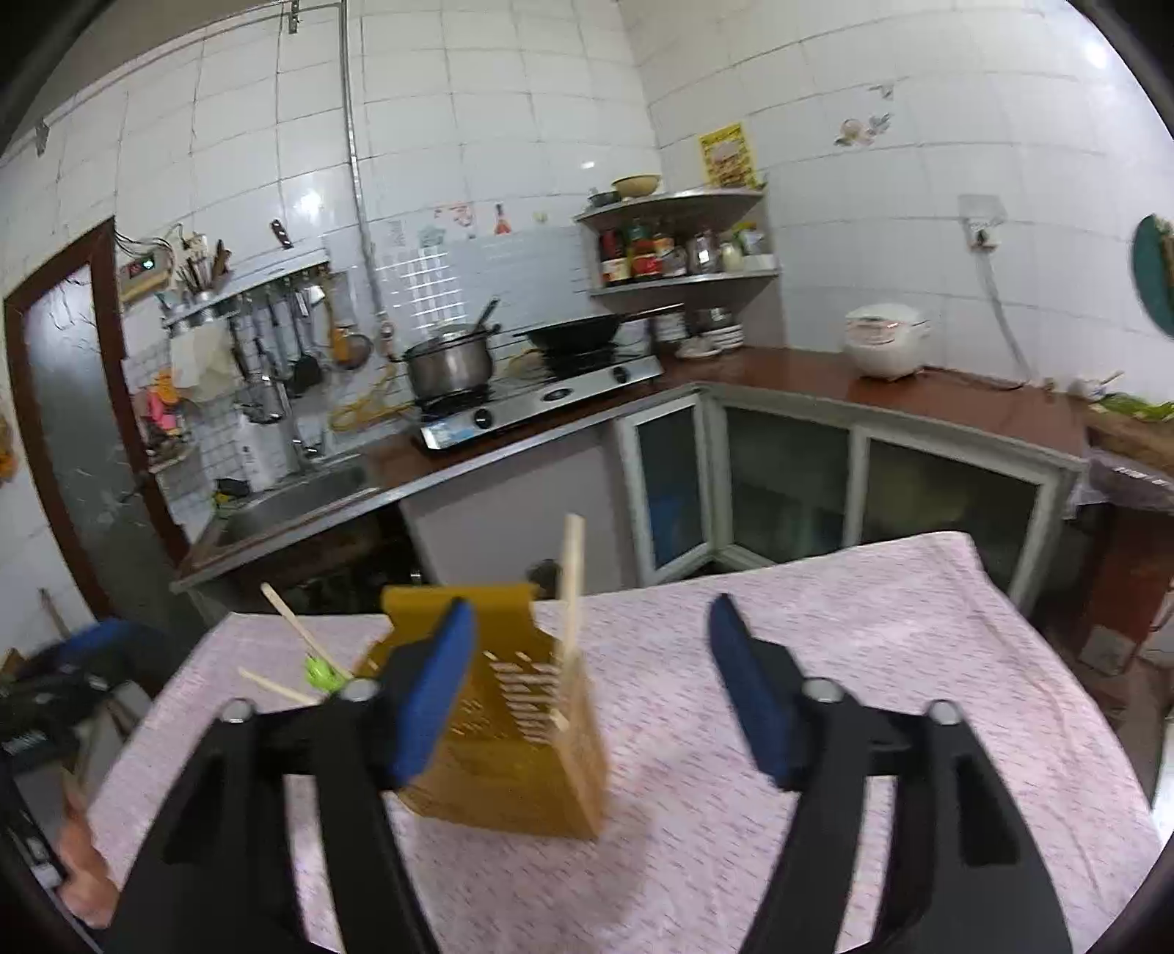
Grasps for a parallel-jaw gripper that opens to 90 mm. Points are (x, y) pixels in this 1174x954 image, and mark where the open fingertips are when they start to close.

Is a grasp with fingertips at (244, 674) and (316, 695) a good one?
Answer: No

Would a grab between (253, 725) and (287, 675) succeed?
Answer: Yes

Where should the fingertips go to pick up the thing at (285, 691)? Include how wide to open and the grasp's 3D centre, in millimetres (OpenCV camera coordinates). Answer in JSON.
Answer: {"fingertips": [[267, 736], [305, 685]], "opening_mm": 50, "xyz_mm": [-197, 148, 218]}

